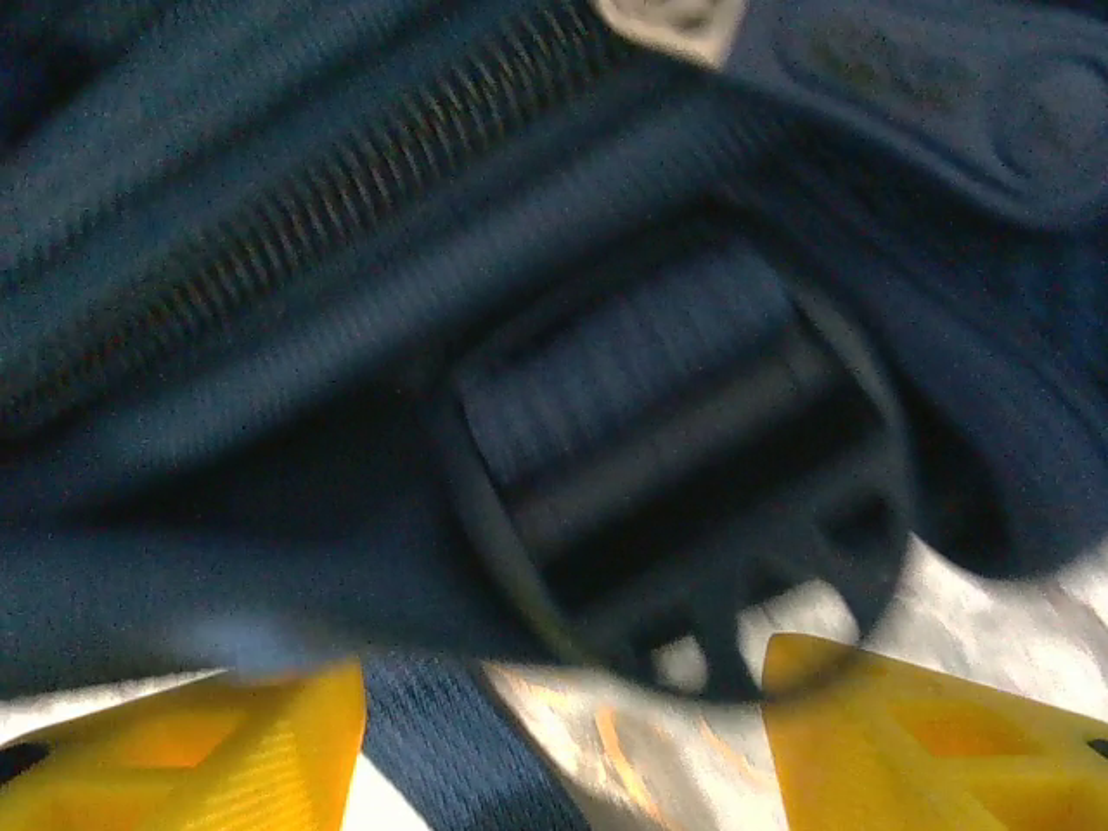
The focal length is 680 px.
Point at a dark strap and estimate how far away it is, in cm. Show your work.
Location: (433, 745)
Edge pixels: (405, 799), (512, 722)
Apparent size = sqrt((512 - 405)^2 + (799 - 722)^2) = 132 px
True size ≈ 2.3 cm
Depth = focal length * true size / apparent size = 680 * 2.3 / 132 = 11.8 cm
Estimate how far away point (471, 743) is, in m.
0.11
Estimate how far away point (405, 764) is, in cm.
11.4
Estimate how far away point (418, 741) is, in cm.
11.4
